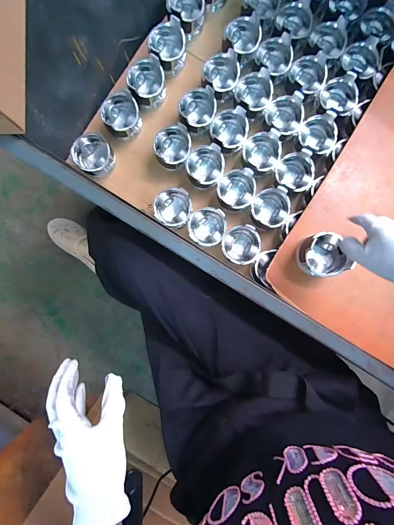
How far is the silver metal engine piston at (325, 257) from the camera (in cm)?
52.8
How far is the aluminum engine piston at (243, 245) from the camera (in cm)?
60.3
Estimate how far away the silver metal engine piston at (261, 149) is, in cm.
61.1
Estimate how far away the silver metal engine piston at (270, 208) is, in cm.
60.6
